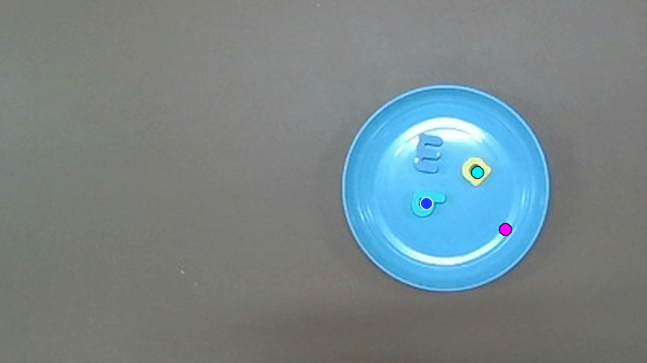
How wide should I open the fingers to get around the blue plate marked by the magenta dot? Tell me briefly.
0.198 m, roughly.
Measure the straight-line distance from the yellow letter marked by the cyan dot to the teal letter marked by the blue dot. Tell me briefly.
It's about 0.058 m.
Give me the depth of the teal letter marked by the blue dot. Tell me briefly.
I'd say 0.603 m.
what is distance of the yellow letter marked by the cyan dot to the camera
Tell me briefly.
Approximately 0.601 m.
